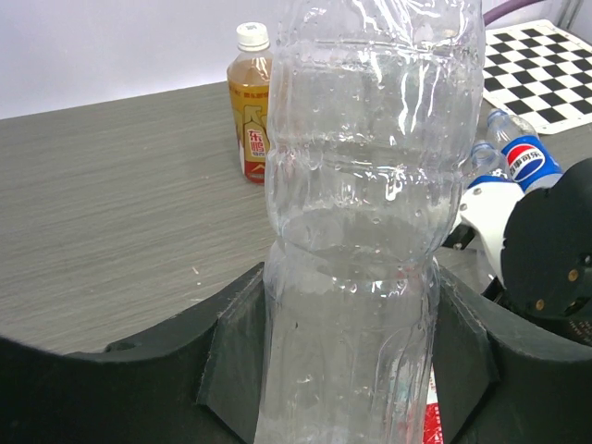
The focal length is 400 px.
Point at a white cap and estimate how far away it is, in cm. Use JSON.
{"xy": [252, 31], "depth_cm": 38.8}
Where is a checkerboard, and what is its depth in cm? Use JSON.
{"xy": [555, 82], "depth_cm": 71.6}
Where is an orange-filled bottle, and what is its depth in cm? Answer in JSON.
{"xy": [250, 67], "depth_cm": 40.3}
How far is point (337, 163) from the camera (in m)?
0.100
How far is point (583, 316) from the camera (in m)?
0.154
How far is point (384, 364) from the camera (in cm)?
11.1
